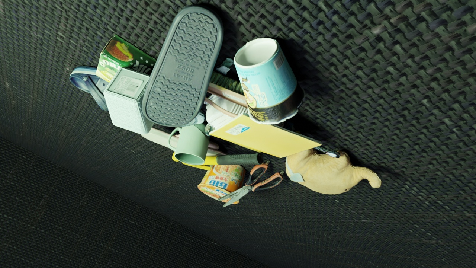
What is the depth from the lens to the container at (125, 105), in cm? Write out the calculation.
Opposite edges: (128, 69), (128, 130)
Real size parallel to the image plane ≈ 13.0 cm
Apparent size = 130 − 69 = 61 px
Focal length ≈ 340 px
Distance from the camera = focal length × real size ÷ apparent size = 340 × 13.0 ÷ 61 = 72.5 cm
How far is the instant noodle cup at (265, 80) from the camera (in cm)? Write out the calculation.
Opposite edges: (256, 38), (282, 121)
Real size parallel to the image plane ≈ 15.1 cm
Apparent size = √((282 − 256)² + (121 − 38)²) = 87 px
Distance from the camera = focal length × real size ÷ apparent size = 340 × 15.1 ÷ 87 = 59.0 cm
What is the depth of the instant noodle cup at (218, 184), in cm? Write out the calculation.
Opposite edges: (197, 185), (242, 185)
Real size parallel to the image plane ≈ 15.2 cm
Apparent size = 242 − 197 = 45 px
Distance from the camera = focal length × real size ÷ apparent size = 340 × 15.2 ÷ 45 = 114.8 cm
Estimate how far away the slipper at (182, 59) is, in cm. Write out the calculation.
Opposite edges: (204, 7), (163, 125)
Real size parallel to the image plane ≈ 23.6 cm
Apparent size = √((204 − 163)² + (125 − 7)²) = 125 px
Distance from the camera = focal length × real size ÷ apparent size = 340 × 23.6 ÷ 125 = 64.2 cm
